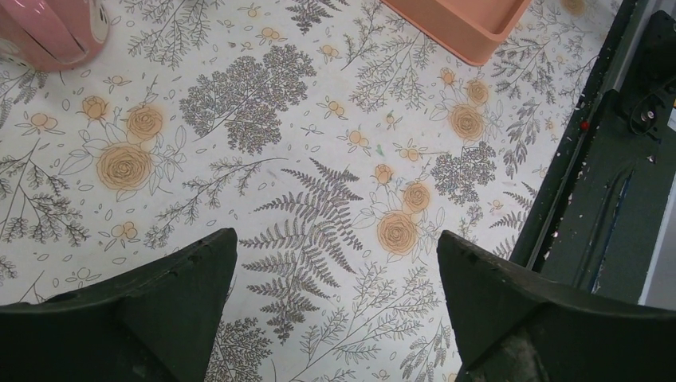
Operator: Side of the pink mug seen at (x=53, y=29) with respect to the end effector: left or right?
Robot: Left.
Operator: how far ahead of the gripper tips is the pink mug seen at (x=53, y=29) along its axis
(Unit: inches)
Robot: 4 inches.
